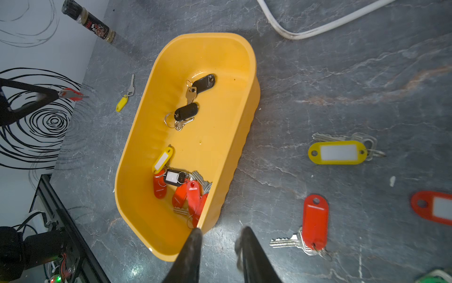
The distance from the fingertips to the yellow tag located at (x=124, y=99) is 39.1 cm.
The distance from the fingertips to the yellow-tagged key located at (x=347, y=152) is 14.4 cm.
